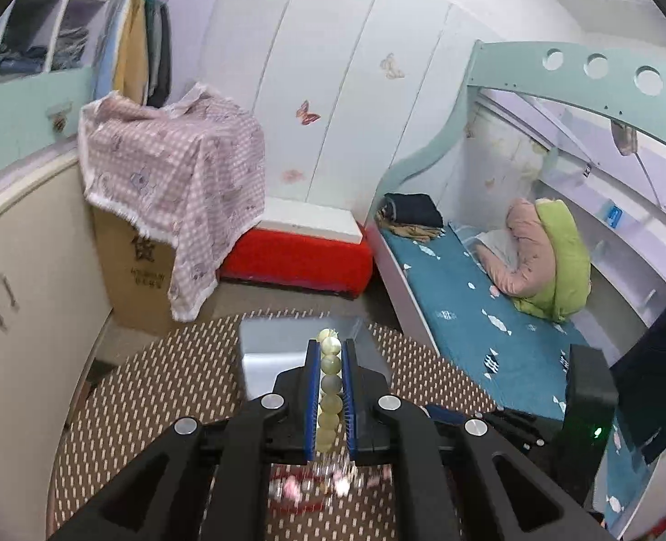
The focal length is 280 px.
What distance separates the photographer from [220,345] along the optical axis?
0.317 metres

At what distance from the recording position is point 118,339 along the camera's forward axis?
0.939m

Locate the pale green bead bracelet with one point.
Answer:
[330, 391]

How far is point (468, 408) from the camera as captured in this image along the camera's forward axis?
1.069ft

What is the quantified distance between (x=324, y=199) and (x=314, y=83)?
66.8cm

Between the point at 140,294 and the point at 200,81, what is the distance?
1059 mm

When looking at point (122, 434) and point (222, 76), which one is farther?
point (222, 76)

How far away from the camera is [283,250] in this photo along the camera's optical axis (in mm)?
1334

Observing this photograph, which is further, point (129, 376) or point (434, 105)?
point (434, 105)

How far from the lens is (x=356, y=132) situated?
1379 mm

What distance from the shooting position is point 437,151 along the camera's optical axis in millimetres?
1450

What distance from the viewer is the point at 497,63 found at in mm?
928

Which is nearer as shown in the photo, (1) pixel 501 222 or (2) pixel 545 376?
(2) pixel 545 376

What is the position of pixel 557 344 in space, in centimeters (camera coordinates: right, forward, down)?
(111.1, 102.9, 35.9)

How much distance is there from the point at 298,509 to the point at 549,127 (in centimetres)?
224.6

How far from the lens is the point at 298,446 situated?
0.067 meters

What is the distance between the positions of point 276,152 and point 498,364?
141.3 centimetres

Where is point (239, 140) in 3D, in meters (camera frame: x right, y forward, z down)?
(-0.378, 1.021, -0.532)
